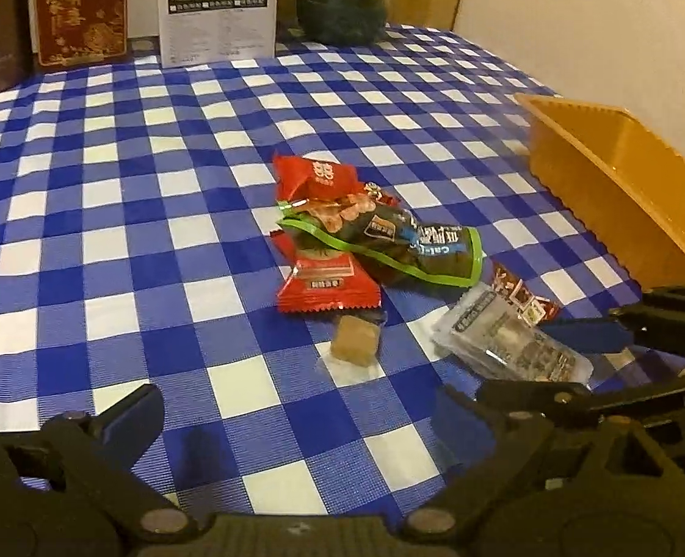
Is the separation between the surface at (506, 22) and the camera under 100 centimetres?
yes
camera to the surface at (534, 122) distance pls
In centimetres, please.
35.3 centimetres
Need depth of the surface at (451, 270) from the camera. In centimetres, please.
24.0 centimetres
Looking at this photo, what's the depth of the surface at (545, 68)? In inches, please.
23.9 inches
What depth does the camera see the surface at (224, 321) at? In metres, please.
0.224 metres
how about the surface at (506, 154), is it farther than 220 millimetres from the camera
yes
